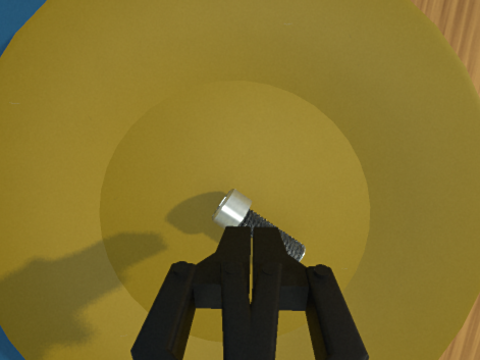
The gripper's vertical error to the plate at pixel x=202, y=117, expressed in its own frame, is 4 centimeters up.
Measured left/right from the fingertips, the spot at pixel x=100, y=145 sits 7 centimeters to the left.
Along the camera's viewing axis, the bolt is 12 centimeters out.
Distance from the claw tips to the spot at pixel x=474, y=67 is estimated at 14 centimeters.
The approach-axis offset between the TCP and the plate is 5 centimeters.
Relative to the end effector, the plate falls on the left.
